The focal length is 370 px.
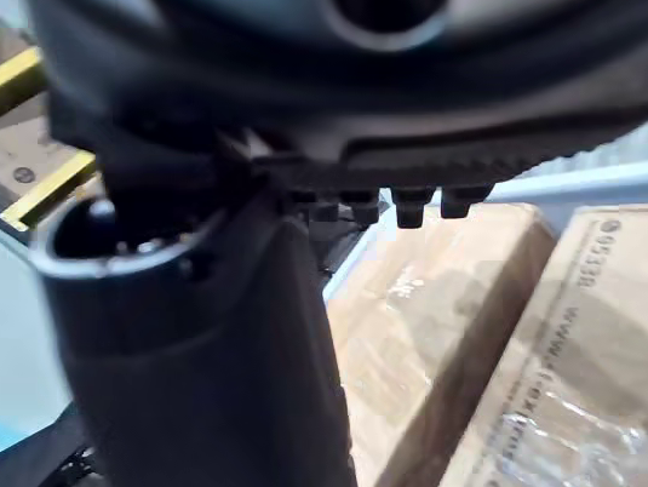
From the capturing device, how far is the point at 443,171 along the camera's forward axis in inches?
2.54

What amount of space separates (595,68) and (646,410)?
0.132 metres

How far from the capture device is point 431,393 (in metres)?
0.174

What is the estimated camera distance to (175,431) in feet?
0.190

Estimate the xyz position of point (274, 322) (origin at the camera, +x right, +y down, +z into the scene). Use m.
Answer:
(-0.008, 0.013, 0.062)

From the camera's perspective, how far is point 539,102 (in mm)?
51

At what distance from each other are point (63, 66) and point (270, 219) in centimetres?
3.5

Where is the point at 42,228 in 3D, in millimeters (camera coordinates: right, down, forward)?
(-43, -2, 61)

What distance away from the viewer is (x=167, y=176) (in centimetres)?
5.9

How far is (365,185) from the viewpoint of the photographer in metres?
0.067

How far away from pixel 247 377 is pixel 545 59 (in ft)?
0.209

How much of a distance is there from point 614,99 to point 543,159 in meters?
0.013

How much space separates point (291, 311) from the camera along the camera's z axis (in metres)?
0.065

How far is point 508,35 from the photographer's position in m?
0.047

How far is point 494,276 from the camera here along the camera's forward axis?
0.190 m

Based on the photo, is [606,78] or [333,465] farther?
[333,465]

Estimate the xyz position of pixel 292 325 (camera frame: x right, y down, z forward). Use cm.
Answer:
(-0.5, 1.4, 6.5)

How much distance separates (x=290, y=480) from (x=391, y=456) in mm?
121

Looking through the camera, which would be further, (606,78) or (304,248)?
(304,248)
